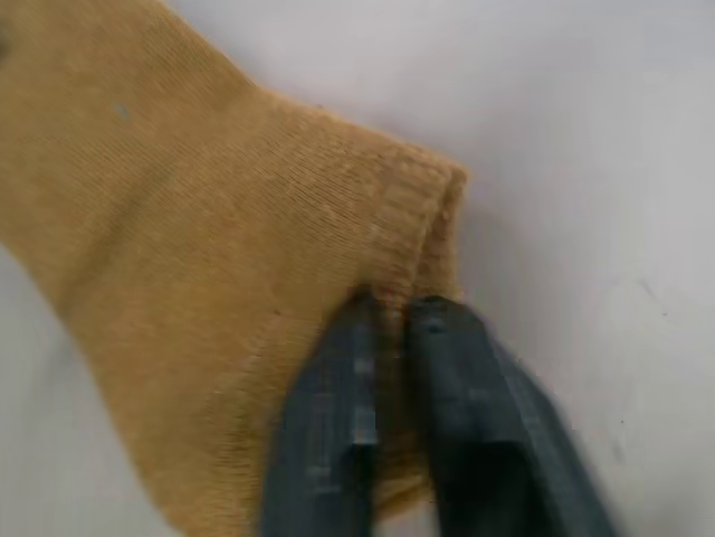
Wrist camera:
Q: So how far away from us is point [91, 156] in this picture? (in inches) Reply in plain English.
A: Its depth is about 4.7 inches.
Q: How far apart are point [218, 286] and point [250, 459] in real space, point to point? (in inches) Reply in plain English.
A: Roughly 1.5 inches.
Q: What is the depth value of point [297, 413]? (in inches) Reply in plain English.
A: 2.6 inches, roughly.
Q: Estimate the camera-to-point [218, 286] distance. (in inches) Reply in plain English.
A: The camera is 4.0 inches from point [218, 286].
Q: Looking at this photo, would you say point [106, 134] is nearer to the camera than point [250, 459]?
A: No.
